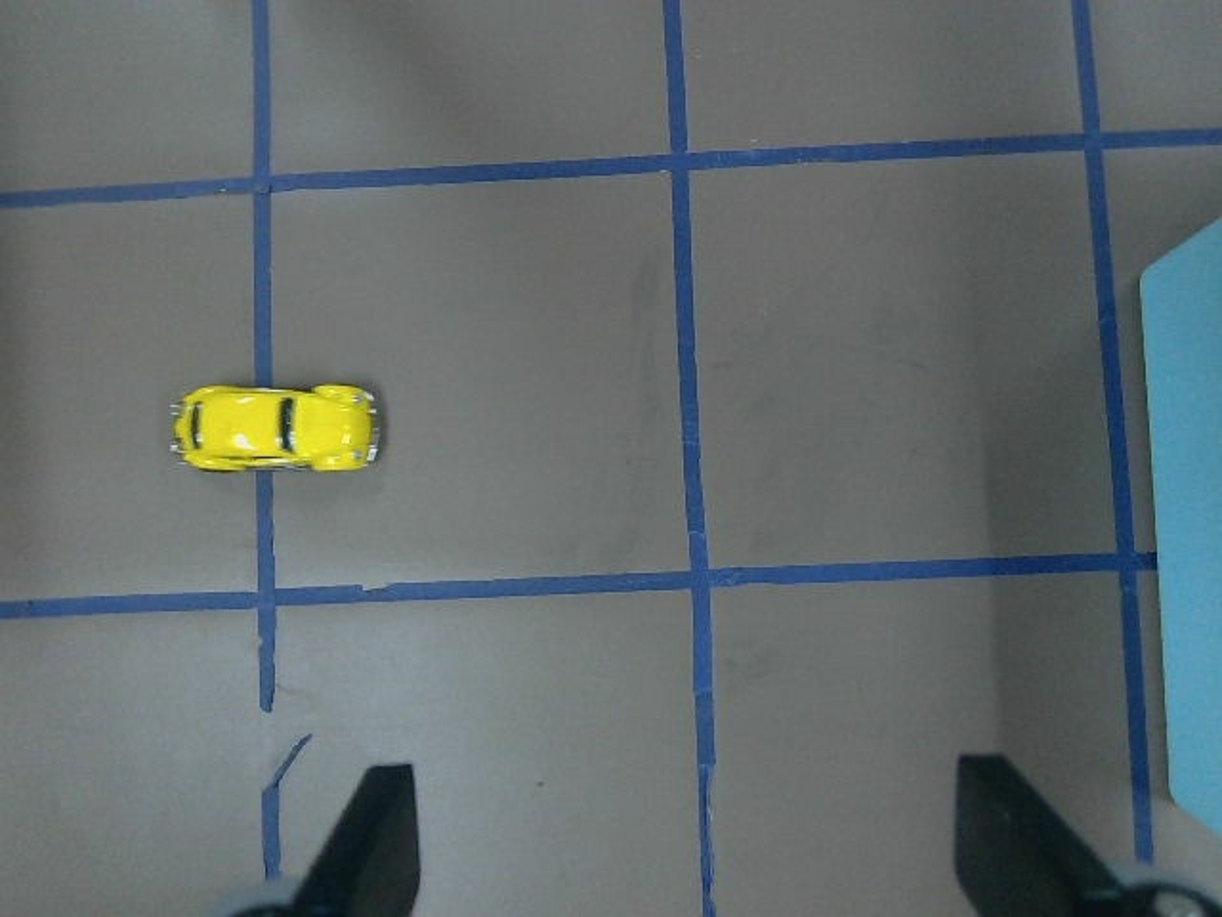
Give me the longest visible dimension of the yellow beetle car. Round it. About 11 cm.
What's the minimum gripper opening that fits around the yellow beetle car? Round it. About 4 cm.
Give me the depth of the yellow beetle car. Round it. About 48 cm.
